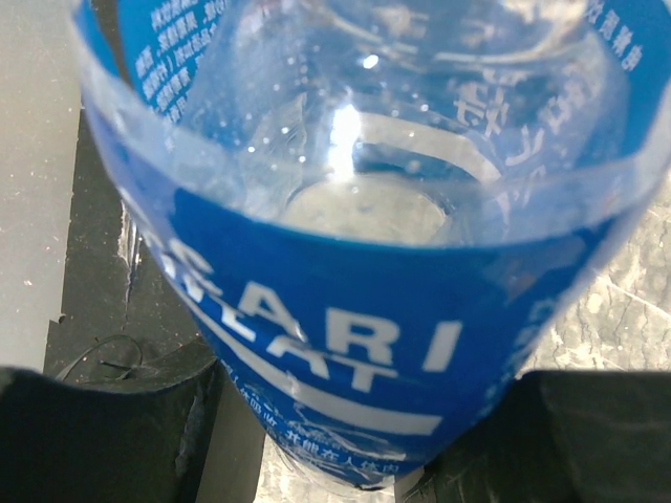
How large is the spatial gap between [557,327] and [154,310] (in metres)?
0.24

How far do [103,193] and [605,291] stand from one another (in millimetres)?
301

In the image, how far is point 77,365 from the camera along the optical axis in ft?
0.91

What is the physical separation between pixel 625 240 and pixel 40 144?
1.182 ft

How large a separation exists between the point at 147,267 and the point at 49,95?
0.442ft

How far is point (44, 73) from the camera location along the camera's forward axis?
0.894 feet

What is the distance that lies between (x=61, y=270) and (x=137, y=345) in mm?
76

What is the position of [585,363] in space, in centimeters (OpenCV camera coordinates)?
(12.5, 5.9, 21.1)

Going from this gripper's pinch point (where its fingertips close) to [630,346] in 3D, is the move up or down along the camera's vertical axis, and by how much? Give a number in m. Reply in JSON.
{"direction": "down", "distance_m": 0.030}

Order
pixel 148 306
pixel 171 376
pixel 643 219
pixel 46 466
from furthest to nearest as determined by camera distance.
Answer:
pixel 148 306, pixel 643 219, pixel 171 376, pixel 46 466

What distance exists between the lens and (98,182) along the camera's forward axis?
0.27m

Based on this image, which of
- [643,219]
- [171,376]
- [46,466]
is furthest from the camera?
[643,219]

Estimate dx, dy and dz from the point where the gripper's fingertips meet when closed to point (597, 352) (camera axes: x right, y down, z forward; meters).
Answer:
(0.136, 0.035, 0.060)

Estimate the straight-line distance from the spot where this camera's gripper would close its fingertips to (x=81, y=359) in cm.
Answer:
22.3

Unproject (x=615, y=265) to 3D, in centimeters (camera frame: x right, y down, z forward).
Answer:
(13.7, 0.8, 20.5)

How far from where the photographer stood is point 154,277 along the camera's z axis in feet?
0.86

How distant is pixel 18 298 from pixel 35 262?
0.03m

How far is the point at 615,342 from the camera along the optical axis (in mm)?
207

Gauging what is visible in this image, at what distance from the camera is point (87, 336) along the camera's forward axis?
10.87 inches

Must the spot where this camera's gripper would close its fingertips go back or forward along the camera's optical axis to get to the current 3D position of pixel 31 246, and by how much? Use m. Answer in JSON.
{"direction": "forward", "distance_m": 0.133}

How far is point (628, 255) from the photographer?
0.20 meters

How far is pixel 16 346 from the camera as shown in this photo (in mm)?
291

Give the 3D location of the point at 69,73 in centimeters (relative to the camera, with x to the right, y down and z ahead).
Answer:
(-18.0, -11.5, 26.8)

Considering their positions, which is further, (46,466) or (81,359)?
(81,359)

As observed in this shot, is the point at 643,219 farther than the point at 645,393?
Yes

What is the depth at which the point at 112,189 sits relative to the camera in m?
0.27

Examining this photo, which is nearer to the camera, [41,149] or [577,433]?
[577,433]
